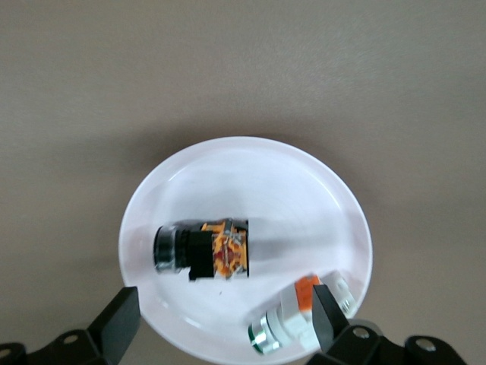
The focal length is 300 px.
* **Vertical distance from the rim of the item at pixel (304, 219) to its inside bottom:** 1.4 cm
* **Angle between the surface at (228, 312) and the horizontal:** 3 deg
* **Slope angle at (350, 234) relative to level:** 22 deg
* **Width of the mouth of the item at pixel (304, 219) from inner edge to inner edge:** 17.7 cm
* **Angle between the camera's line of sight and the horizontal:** 76 deg
